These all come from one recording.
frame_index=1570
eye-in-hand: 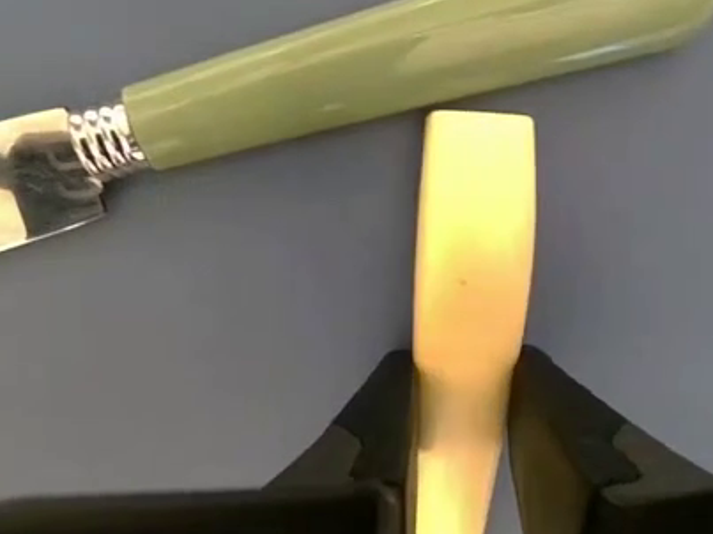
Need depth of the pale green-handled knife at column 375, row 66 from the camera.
~8.4 centimeters
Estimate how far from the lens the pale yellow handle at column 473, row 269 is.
~9.0 centimeters
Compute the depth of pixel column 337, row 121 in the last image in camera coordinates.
~9.0 centimeters
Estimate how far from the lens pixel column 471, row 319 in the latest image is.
~9.1 centimeters
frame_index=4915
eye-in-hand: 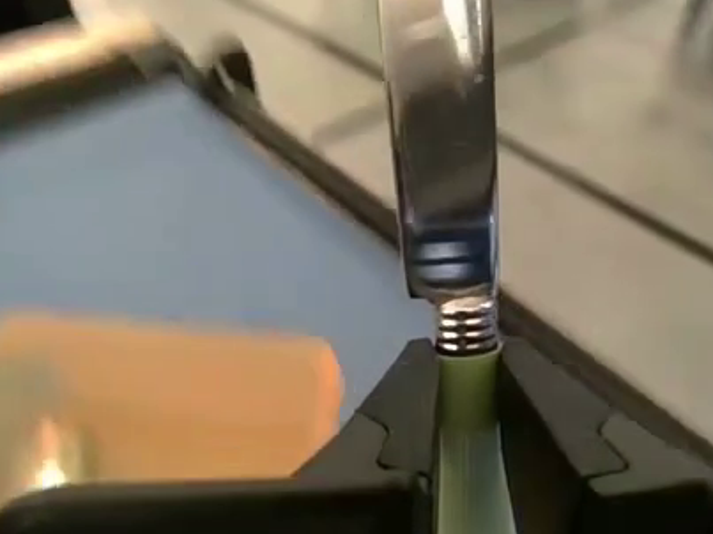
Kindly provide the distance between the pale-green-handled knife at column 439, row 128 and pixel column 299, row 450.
~24.2 centimeters
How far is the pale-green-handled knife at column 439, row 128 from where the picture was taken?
~9.9 centimeters
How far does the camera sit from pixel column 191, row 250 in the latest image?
~42.5 centimeters
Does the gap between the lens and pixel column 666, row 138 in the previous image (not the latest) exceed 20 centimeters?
no
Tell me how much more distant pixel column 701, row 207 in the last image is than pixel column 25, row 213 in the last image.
~127.7 centimeters
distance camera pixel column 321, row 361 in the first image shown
~10.1 centimeters
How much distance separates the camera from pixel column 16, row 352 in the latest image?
~30.7 centimeters
